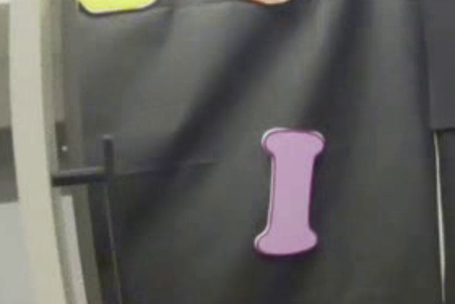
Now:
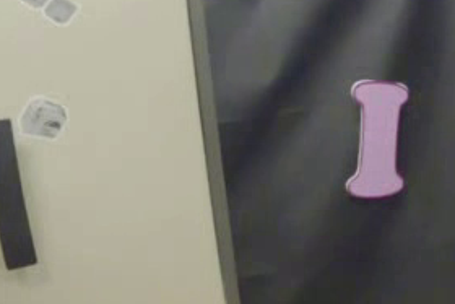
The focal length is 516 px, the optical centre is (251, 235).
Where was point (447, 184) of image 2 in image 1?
[363, 239]
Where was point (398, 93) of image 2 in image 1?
[314, 142]
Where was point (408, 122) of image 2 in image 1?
[323, 173]
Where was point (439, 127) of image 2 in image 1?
[356, 178]
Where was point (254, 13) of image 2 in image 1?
[161, 54]
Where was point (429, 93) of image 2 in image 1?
[347, 142]
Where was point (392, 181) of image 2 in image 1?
[305, 236]
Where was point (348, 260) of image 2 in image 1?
out of view
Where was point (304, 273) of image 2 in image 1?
out of view
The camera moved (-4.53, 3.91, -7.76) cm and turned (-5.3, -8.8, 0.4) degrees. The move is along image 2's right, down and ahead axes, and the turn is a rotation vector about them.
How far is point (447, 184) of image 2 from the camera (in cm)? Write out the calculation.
In image 1: (363, 239)
Lens distortion: too large to triangulate
Depth by eye ≈ 118.3 cm
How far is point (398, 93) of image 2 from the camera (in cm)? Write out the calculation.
In image 1: (314, 142)
Lens distortion: too large to triangulate
Depth by eye ≈ 112.8 cm
